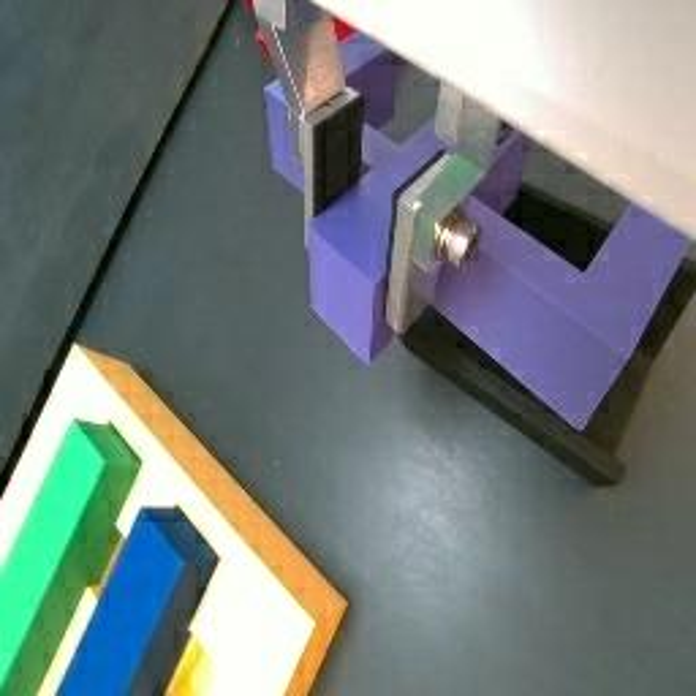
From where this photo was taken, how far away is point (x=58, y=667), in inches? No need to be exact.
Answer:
10
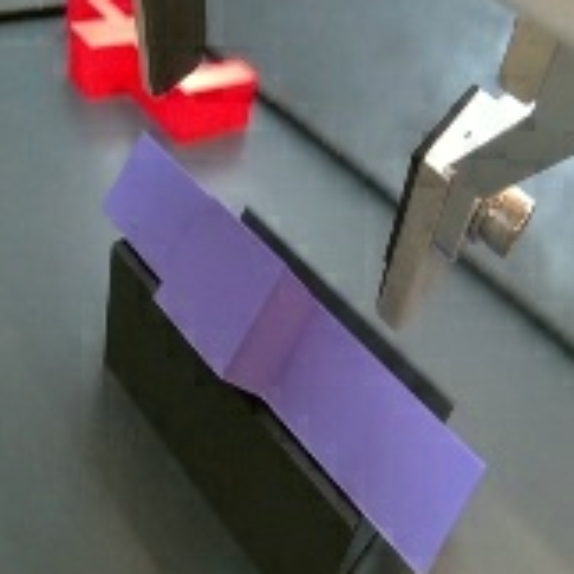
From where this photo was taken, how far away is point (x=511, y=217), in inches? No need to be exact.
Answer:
5
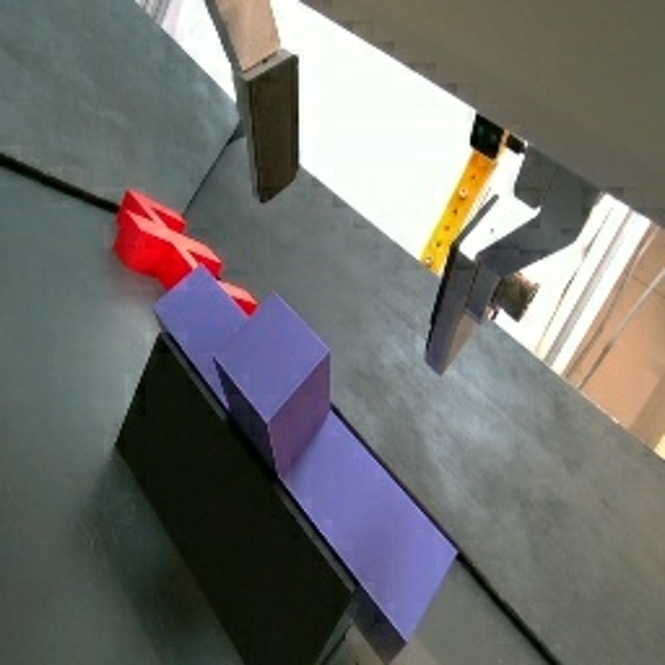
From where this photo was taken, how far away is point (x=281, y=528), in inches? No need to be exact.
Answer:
6
